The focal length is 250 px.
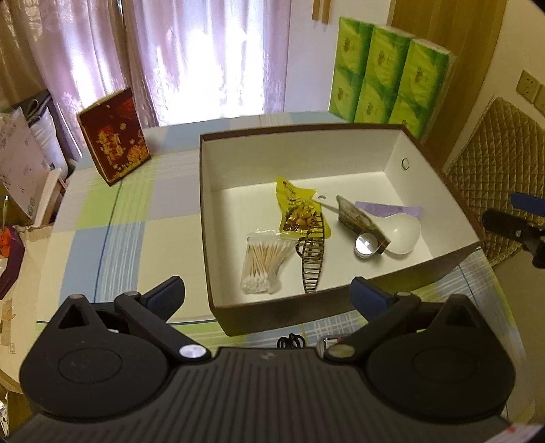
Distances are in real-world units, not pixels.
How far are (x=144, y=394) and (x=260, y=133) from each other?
13.75 inches

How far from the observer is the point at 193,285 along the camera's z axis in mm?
323

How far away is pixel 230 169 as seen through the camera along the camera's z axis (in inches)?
15.50

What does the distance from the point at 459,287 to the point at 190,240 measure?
1.448ft

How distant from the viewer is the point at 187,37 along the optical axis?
101.6cm

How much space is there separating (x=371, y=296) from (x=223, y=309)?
0.127 metres

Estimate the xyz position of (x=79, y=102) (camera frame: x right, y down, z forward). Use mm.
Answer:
(-1059, -645, 1028)

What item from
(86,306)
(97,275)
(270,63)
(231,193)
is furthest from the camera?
(270,63)

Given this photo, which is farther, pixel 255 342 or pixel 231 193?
pixel 231 193

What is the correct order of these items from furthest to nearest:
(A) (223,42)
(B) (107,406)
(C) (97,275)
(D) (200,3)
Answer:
(A) (223,42) → (D) (200,3) → (C) (97,275) → (B) (107,406)

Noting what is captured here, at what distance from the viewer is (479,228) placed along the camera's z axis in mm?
248

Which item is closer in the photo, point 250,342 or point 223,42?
point 250,342

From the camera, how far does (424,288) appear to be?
1.055 ft

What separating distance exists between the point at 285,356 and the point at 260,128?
33.0 centimetres

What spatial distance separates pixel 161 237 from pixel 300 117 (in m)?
0.427

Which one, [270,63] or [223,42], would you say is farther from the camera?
[270,63]

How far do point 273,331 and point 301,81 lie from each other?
3.707 feet

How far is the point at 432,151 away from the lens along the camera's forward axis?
816 millimetres

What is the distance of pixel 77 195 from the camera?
1.331ft

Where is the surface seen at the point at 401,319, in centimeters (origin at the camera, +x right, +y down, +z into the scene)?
(4.5, 3.5, 7.2)

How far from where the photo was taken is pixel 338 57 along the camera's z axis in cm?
48.5

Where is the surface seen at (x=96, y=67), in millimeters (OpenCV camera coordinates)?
(-882, -768, 916)

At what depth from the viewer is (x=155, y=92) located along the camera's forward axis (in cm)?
115.2
